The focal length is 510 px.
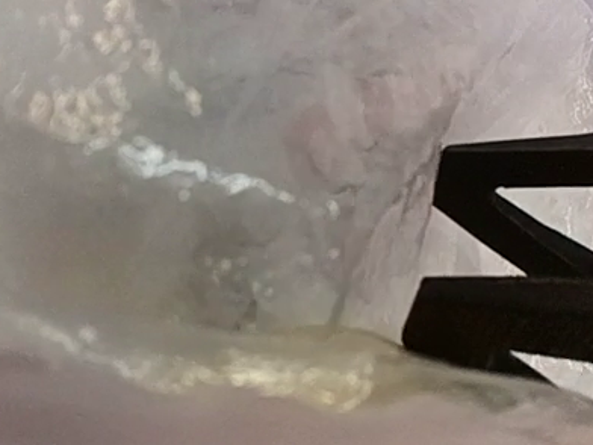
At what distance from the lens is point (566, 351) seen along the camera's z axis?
0.224 ft

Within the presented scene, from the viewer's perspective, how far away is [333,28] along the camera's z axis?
16.1 centimetres

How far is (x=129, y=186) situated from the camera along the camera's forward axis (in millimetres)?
104

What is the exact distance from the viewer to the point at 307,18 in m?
0.15

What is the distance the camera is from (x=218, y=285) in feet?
0.39

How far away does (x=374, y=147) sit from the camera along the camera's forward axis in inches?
6.77

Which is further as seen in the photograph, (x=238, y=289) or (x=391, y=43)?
(x=391, y=43)

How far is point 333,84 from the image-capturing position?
0.16 metres

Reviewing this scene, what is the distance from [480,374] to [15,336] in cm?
8.4

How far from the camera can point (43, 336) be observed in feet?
0.28

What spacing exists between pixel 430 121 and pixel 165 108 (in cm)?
12.6

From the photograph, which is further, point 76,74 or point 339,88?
point 339,88

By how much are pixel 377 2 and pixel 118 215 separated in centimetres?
13.5

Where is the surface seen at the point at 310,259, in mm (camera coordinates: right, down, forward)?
(4, 10, 144)

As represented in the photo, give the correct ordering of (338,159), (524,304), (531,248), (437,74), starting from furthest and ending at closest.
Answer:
(437,74)
(338,159)
(531,248)
(524,304)

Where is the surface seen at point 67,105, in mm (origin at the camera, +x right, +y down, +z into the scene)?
(-46, -24, 95)

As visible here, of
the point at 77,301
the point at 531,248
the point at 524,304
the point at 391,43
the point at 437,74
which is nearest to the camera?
the point at 524,304

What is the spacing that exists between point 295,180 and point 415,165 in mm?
67

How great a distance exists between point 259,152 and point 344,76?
0.05m

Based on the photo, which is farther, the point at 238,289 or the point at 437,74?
the point at 437,74

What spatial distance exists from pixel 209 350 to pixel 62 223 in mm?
43

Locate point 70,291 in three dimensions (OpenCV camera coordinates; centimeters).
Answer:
(-4.4, 1.3, 9.3)

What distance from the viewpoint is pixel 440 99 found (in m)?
0.21
